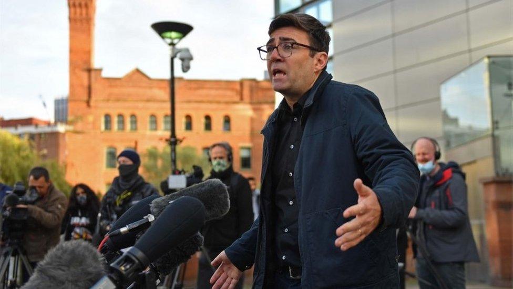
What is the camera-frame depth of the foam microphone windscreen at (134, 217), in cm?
298.8
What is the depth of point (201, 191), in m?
2.877
